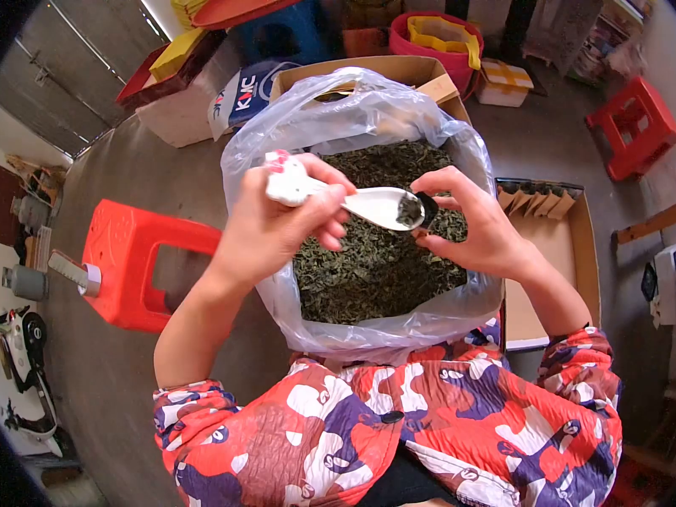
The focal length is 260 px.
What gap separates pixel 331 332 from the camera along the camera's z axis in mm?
283

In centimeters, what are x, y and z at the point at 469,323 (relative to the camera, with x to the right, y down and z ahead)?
(15.6, 8.5, 27.4)

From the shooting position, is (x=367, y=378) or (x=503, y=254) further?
(x=367, y=378)

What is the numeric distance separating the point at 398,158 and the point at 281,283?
0.234m

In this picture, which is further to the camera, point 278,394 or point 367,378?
point 367,378

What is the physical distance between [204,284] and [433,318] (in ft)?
0.788

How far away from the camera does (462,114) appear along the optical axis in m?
0.316

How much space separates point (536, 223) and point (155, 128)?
1.912 m

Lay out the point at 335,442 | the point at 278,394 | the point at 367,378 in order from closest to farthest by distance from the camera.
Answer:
the point at 335,442 → the point at 278,394 → the point at 367,378

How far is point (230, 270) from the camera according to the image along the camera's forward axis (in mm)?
180

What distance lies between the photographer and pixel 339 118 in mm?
251

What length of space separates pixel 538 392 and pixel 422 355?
0.186 metres

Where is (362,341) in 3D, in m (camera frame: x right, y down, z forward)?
(0.027, 0.100, 0.281)

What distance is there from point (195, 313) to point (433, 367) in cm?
25.0

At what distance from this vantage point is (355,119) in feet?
0.853

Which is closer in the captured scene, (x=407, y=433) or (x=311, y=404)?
(x=407, y=433)

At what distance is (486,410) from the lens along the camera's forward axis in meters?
0.191

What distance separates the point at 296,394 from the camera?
21.1 cm

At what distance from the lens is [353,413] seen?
0.193 metres

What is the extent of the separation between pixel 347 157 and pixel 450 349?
30.5cm

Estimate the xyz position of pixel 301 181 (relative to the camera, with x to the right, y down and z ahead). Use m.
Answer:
(-0.025, -0.049, 0.173)

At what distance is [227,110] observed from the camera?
25.33 inches

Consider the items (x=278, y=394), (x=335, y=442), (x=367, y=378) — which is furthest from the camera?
(x=367, y=378)
